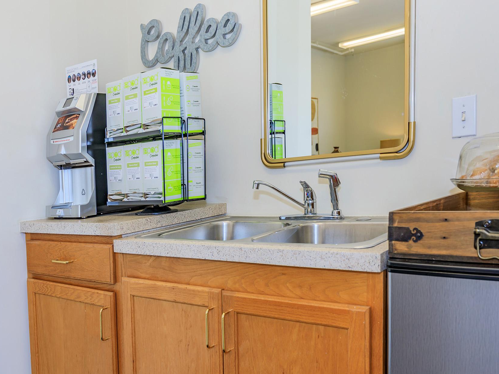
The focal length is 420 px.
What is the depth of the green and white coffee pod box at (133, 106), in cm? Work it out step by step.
Endpoints: (131, 75), (133, 133)
True span: about 23.3 cm
Apparent span = sqrt((133 - 131)^2 + (133 - 75)^2) = 58 px
Distance from the camera = focal length * true span / apparent span = 420 * 23.3 / 58 = 168.7 cm
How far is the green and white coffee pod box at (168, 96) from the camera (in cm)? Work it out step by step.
Endpoints: (168, 68), (172, 132)
True span: about 24.7 cm
Apparent span = sqrt((172 - 168)^2 + (132 - 68)^2) = 64 px
Distance from the camera = focal length * true span / apparent span = 420 * 24.7 / 64 = 162.1 cm
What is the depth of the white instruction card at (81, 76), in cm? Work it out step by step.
Endpoints: (96, 60), (68, 96)
True span: about 20.7 cm
Apparent span = sqrt((96 - 68)^2 + (96 - 60)^2) = 46 px
Distance from the camera = focal length * true span / apparent span = 420 * 20.7 / 46 = 189.0 cm
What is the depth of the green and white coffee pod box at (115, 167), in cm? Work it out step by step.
Endpoints: (114, 146), (116, 194)
True span: about 20.5 cm
Apparent span = sqrt((116 - 114)^2 + (194 - 146)^2) = 48 px
Distance from the camera = focal length * true span / apparent span = 420 * 20.5 / 48 = 179.4 cm
